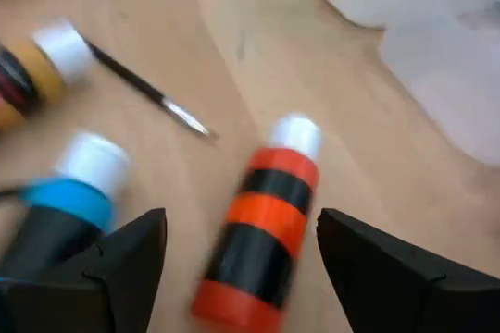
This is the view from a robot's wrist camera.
### Which side of the red bottle @ (261, 230), right or left in the camera view, faces away from the blue bottle @ (72, 200)?
Right.

### Sliding the blue bottle @ (72, 200) away from the red bottle @ (261, 230)? Push it left or right, as the camera sees it?
Left.

